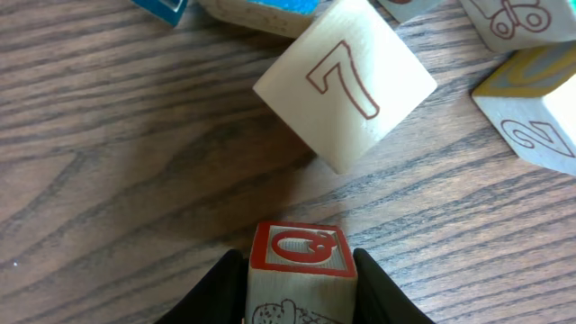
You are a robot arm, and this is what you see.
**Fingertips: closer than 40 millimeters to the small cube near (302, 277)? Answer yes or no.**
Yes

